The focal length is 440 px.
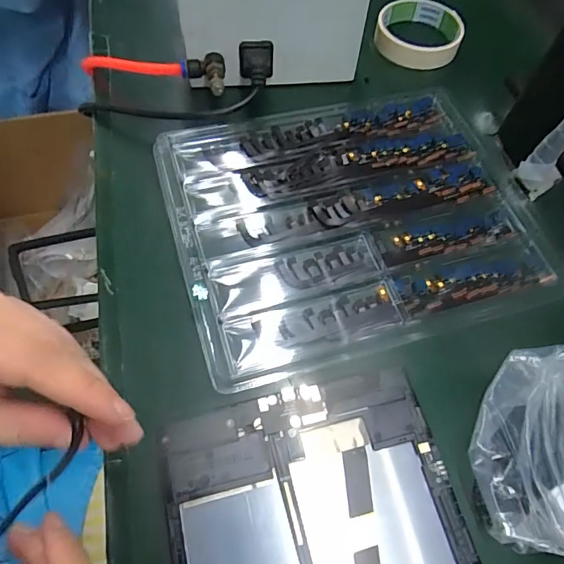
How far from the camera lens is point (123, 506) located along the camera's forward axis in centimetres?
25.2

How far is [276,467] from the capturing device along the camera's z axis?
23.9cm

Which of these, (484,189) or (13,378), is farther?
(484,189)

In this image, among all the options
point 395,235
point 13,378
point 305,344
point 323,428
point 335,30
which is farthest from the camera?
point 335,30

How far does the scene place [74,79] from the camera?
2.413 ft

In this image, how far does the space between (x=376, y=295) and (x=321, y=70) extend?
23.1 centimetres

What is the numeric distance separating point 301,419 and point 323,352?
0.190 ft

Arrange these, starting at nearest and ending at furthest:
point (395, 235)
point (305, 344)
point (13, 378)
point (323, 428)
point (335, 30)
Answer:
point (13, 378), point (323, 428), point (305, 344), point (395, 235), point (335, 30)

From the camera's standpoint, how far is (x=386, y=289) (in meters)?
0.32

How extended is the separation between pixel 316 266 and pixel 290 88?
0.20 metres

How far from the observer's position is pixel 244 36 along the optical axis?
0.39 meters

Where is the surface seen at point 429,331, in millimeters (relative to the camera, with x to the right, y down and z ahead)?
(104, 35, 308)

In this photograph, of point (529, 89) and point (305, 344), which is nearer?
point (305, 344)

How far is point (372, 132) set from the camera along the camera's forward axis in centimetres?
39.2

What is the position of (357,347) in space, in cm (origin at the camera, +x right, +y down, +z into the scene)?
(5.2, 4.4, 29.9)

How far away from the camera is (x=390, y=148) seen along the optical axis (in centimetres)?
38.7

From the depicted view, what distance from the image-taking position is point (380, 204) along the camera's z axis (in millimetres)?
362

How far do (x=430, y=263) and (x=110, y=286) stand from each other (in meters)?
0.24

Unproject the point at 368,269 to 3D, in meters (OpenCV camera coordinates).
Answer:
(0.065, -0.009, 0.329)

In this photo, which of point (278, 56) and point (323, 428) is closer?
point (323, 428)

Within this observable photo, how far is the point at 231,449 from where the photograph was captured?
9.52 inches

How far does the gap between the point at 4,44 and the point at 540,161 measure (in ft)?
2.52

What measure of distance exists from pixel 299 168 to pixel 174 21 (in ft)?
1.13
